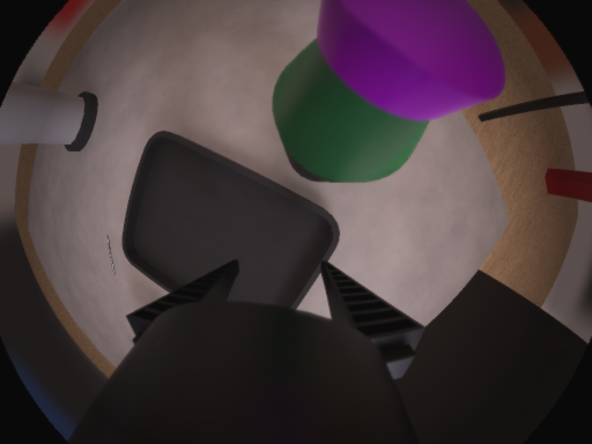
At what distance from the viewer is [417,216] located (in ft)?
0.547

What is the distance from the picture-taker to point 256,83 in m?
0.143

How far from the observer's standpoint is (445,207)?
0.165 meters

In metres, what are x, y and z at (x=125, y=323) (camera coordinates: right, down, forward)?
(-0.275, 0.163, 0.203)

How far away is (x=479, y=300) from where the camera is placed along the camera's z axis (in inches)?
12.00

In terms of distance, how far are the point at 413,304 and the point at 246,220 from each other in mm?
205

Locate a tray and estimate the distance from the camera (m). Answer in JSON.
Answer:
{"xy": [222, 224], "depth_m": 0.166}

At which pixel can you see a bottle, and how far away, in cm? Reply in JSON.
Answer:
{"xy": [383, 78], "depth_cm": 1.8}

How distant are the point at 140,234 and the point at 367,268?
240mm

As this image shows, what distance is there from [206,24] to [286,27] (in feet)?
0.307

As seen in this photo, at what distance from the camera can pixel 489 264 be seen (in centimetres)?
100.6

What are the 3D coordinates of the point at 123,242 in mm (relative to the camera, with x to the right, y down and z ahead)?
(-187, 22, 155)

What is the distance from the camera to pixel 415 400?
0.804 ft

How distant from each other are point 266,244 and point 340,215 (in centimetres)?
6.9

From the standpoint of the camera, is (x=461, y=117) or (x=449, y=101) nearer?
(x=449, y=101)

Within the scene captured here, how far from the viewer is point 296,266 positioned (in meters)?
0.173

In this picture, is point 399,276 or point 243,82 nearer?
point 243,82

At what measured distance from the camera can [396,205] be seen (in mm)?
165
